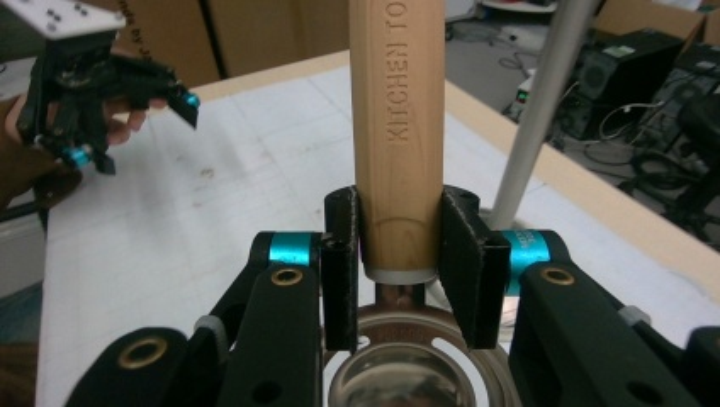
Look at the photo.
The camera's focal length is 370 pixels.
how far away is the point at (568,212) from the camera in this shot
(in centimetres) Use a full sentence.
The point at (568,212) has a depth from the camera of 38.5 centimetres.

What's the camera depth reading for the point at (415,292), in centimetres? Use a full sentence.
The distance between the lens and the point at (415,292) is 9.7 centimetres.

Which sits in front relative to the camera, the point at (146,131) or the point at (102,229)? Use a full sentence.
Weighing the point at (146,131) against the point at (102,229) for camera distance, the nearer is the point at (102,229).

Which of these two is further from the camera: the point at (486,321), the point at (94,199)? Use a full sentence.
Of the point at (486,321) and the point at (94,199), the more distant from the viewpoint is the point at (94,199).

How far is the point at (328,87) from me, looking through this camera, in centimetres? Use a full sentence.
From where the picture was taken, the point at (328,87) is about 59.6 centimetres away.

